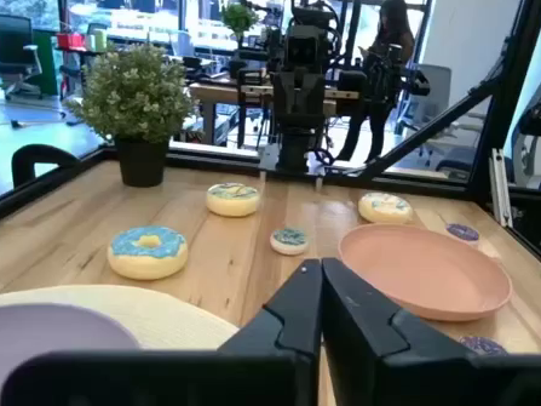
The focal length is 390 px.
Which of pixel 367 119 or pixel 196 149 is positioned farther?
pixel 196 149

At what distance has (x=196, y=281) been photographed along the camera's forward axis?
411 millimetres

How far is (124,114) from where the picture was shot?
554 mm

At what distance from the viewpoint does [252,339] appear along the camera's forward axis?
6.2 centimetres

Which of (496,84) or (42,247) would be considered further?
(496,84)

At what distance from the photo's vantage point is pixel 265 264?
456mm

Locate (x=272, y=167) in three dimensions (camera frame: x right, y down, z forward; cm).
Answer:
(0.5, -6.6, 74.5)

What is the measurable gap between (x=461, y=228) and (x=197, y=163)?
0.482m

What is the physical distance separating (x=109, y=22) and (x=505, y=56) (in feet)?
12.733

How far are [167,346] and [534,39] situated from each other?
72.6 centimetres

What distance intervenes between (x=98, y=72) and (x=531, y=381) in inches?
24.54

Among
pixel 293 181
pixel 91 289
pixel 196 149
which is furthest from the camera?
pixel 196 149

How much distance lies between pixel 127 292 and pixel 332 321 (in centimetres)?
33.3

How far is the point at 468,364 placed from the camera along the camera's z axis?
0.034 meters

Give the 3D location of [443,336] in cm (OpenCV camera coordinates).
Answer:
(2.8, 2.2, 6.2)

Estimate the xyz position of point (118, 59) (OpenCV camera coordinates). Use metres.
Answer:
(-0.216, -0.202, 0.566)

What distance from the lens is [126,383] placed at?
0.035 meters

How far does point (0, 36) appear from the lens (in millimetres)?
3885

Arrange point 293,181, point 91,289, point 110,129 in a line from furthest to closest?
point 293,181
point 110,129
point 91,289

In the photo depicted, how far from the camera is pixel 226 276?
42.4 centimetres

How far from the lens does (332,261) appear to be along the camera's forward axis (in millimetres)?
104

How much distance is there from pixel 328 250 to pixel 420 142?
334 millimetres

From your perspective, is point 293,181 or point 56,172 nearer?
point 56,172
